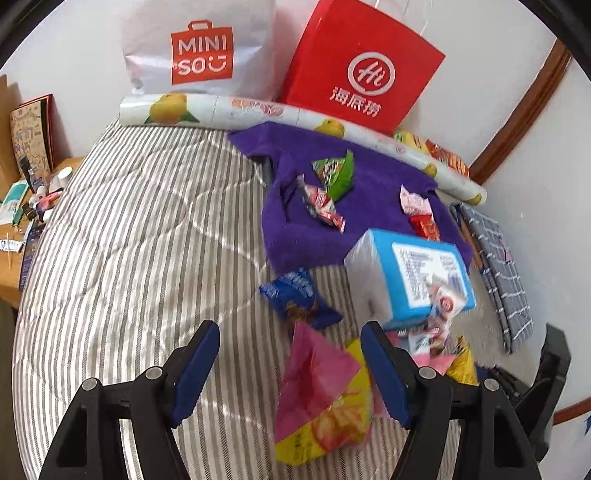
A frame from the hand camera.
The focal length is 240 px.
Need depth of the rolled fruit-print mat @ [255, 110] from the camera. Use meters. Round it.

0.31 meters

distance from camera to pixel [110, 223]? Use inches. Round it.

8 inches

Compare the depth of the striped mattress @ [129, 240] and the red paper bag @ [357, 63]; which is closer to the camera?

the striped mattress

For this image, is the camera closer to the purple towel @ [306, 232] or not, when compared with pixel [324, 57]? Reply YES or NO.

YES

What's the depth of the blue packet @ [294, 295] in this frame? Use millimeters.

201 millimeters

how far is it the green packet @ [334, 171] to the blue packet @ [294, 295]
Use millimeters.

167 millimeters

